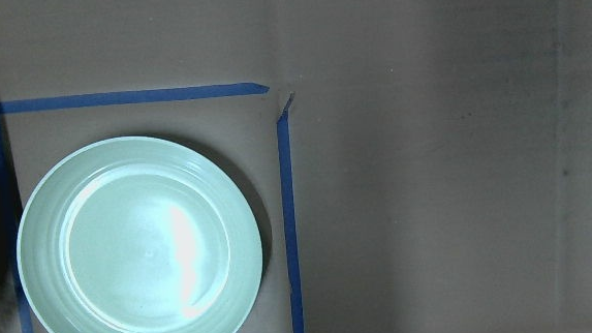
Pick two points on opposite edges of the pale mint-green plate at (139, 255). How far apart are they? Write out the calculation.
True size ≈ 19.8 cm
Edge pixels: (32, 309), (245, 200)
Apparent size = √((245 - 32)² + (309 - 200)²) = 239 px
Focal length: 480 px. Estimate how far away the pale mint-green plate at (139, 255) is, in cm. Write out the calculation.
Depth = focal length × true size / apparent size = 480 × 19.8 / 239 = 39.8 cm
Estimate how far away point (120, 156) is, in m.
0.395
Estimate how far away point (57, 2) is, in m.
0.387
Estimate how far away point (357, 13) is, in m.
0.398
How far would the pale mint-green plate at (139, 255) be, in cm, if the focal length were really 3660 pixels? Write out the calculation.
Depth = focal length × true size / apparent size = 3660 × 19.8 / 239 = 303.2 cm
